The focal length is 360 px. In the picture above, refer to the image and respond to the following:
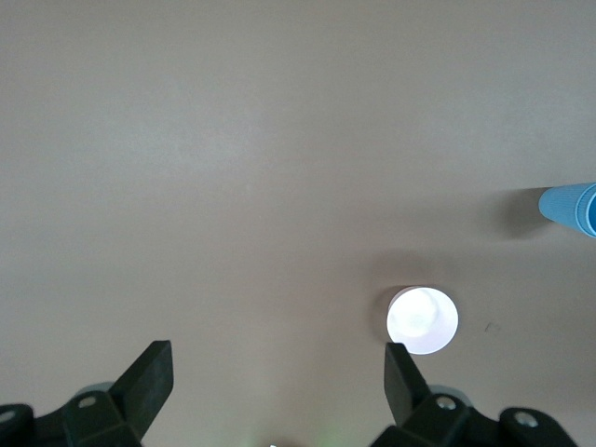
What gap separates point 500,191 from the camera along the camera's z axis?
610mm

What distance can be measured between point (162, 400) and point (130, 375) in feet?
0.10

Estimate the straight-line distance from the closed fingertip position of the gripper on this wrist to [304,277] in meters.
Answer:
0.48

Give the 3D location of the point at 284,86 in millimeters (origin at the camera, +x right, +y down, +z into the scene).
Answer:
(-27, -233, 594)

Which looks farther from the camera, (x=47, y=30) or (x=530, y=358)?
(x=530, y=358)

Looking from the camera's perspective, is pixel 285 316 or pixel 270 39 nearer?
pixel 270 39

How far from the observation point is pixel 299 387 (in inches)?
26.63

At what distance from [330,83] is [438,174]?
23.6cm

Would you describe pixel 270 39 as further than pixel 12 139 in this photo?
No

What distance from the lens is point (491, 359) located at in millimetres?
656

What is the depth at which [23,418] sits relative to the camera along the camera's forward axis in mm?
97

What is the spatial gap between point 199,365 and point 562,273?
676 millimetres

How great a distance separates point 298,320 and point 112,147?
0.45m

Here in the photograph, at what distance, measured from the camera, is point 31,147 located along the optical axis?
0.62 m

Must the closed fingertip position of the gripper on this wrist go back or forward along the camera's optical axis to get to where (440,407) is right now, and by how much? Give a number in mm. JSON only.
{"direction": "back", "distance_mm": 62}

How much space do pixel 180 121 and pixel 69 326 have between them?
1.433ft

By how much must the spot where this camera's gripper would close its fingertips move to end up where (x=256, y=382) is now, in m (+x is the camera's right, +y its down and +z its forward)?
(-0.073, 0.229, 0.513)

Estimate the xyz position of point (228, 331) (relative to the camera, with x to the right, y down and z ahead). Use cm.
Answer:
(-13.3, 19.1, 66.3)

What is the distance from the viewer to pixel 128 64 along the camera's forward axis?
59.6 cm

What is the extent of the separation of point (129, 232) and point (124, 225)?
0.01m

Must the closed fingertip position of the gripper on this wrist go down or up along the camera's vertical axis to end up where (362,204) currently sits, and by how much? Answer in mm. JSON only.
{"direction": "up", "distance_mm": 102}

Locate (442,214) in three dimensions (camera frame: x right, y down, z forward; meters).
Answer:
(0.244, -0.022, 0.619)

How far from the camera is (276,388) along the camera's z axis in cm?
67.8

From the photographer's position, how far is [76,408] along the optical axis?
0.10 meters

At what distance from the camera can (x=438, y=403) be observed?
0.341 feet
